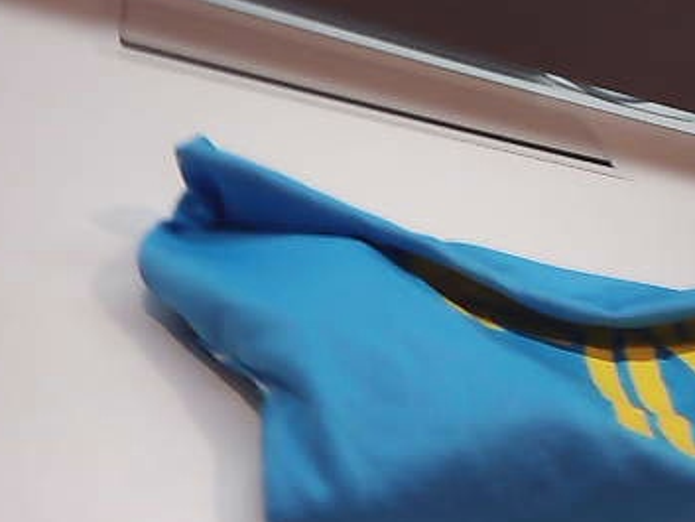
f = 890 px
- the point at column 355, row 369 depth estimate: 0.310 m
- the point at column 62, row 156 depth: 0.456 m
- the point at column 10, row 30 z distance from camera: 0.567 m
- depth to the point at column 266, row 456: 0.293 m
- the point at column 268, row 489-the point at column 207, row 22 closer to camera: the point at column 268, row 489
- measured depth of the point at column 146, row 333: 0.357 m
- point-to-point distance the point at column 355, row 369–the point at column 207, row 22: 0.442 m
